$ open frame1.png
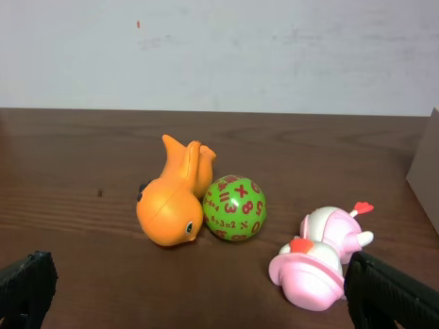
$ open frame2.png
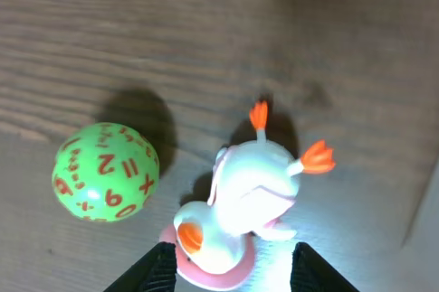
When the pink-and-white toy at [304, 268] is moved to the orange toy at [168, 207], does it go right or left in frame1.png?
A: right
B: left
B: left
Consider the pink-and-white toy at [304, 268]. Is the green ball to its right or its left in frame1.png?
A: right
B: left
B: left
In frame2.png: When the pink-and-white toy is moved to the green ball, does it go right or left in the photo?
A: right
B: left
B: left
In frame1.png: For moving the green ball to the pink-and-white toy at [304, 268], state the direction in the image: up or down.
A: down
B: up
A: down
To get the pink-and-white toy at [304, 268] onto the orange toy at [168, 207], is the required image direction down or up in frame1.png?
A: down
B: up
B: up
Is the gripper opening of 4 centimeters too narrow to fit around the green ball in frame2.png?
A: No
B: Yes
B: Yes
